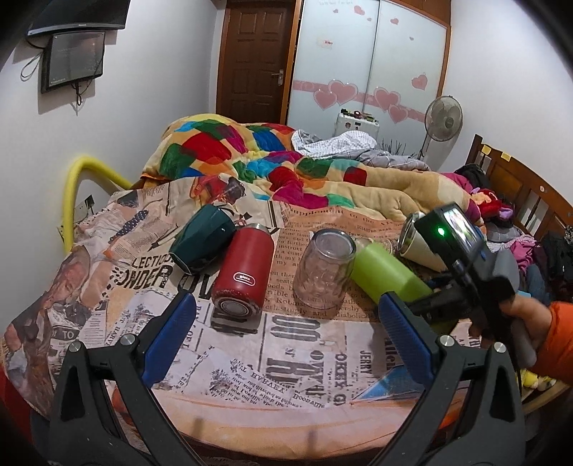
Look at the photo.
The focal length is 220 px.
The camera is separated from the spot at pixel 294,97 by 181.3 cm.
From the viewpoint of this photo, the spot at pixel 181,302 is 9.8 cm away.
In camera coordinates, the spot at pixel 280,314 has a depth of 26.0 cm.
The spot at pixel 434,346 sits 6.3 cm from the camera.
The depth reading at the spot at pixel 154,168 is 68.1 cm.
